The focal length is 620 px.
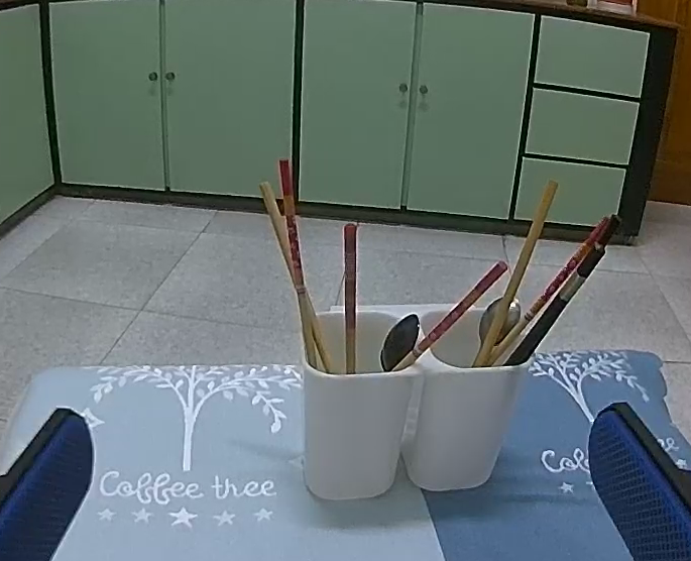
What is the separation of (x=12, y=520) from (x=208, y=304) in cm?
156.4

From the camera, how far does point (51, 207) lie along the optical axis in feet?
6.950

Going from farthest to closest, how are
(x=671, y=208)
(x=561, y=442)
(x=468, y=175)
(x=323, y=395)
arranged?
(x=671, y=208) → (x=468, y=175) → (x=561, y=442) → (x=323, y=395)

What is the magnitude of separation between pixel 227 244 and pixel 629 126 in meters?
1.357

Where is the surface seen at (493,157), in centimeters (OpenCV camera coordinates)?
(48.2, -39.2, 193.7)

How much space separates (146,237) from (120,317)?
1.555 feet

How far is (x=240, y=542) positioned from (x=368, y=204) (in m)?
1.743

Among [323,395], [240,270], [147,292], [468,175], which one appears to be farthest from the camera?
[468,175]

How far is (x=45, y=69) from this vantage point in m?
1.960

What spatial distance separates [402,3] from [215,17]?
601 millimetres

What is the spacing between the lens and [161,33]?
186.6 centimetres

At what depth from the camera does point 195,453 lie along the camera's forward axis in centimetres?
46.4

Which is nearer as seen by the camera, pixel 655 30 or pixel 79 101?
pixel 655 30

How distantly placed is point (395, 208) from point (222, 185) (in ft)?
1.991

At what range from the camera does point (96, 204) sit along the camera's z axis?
2162 mm

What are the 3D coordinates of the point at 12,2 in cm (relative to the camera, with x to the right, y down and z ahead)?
(-111.3, -90.4, 168.8)

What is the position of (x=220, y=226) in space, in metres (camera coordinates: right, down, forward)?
(-0.419, -0.178, 2.041)

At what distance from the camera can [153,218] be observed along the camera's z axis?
207.0cm

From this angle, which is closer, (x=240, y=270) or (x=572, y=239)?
(x=240, y=270)

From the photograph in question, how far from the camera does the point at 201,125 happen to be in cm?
201.2

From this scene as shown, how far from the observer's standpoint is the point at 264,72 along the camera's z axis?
189.3 cm

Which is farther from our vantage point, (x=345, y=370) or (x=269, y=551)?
(x=345, y=370)

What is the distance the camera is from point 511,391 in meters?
0.398
